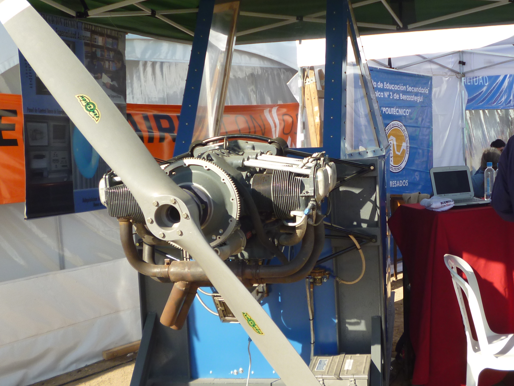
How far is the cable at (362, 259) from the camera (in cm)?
295.0
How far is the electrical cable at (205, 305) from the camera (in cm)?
265.0
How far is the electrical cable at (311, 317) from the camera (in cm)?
302.0
